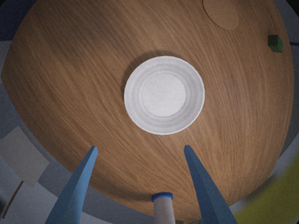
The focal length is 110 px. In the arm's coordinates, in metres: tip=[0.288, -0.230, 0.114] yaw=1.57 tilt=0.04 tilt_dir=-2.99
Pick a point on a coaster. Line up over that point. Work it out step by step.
Coaster: at (217, 16)
Spot straight below the gripper: (142, 99)
Gap right in the image: about 0.156 m
Gap up in the image: about 0.191 m
Image right, in the arm's axes = (cos(yaw), sin(yaw)) = (cos(1.57), sin(1.57)) = (0.001, 1.000)
Image up, in the arm's axes = (-sin(yaw), cos(yaw)) = (-1.000, 0.001)
Move = gap right * image right + gap up * image up = 0.156 * (0.001, 1.000) + 0.191 * (-1.000, 0.001) = (-0.191, 0.156) m
New position = tip + move = (0.288, -0.230) + (-0.191, 0.156) = (0.097, -0.074) m
Length of the move = sqrt((-0.191)^2 + 0.156^2) = 0.247 m
Lined up before the move (within 0.02 m)? 0.247 >= 0.02, so no
